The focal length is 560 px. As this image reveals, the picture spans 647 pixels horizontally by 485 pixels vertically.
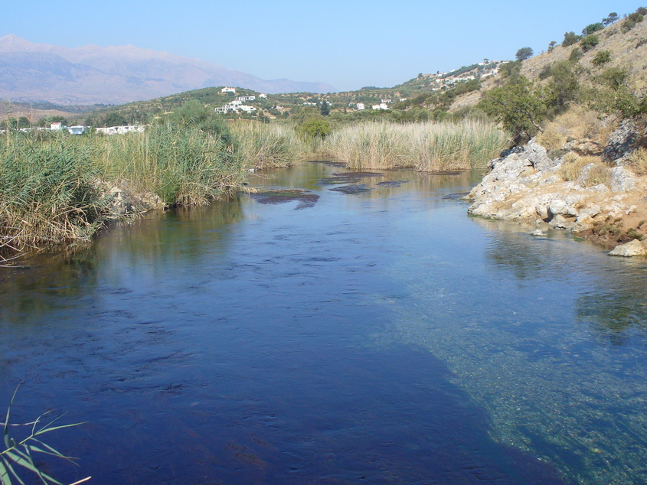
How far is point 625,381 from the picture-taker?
6.11 metres

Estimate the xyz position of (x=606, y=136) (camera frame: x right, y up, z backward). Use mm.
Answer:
(7849, 2950, -15511)

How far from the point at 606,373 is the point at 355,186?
17.2 m

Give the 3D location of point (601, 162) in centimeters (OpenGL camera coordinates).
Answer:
(725, 209, -1459)

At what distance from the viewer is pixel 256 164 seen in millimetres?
29519

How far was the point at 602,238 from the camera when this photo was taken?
39.3 ft

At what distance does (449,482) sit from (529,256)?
7.43m

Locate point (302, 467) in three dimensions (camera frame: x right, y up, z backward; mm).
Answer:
(-180, -1894, -4776)

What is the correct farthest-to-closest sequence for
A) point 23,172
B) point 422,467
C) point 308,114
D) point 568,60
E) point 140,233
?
point 308,114 > point 568,60 > point 140,233 > point 23,172 > point 422,467

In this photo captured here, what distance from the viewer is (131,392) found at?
19.6ft

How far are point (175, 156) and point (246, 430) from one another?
13.2 metres

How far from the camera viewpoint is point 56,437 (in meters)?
5.24

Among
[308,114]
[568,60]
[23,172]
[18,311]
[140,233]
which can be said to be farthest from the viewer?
[308,114]

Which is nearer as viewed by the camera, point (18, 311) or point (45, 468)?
point (45, 468)

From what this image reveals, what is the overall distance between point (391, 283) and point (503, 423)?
4.37 metres

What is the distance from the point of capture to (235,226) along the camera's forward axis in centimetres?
1496

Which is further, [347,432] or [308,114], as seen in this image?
[308,114]

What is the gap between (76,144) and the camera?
44.4ft

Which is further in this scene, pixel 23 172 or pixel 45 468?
pixel 23 172

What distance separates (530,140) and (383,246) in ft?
31.0

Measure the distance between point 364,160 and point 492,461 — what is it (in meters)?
25.5

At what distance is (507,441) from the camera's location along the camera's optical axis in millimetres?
5112

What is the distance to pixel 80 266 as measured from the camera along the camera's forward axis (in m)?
11.0
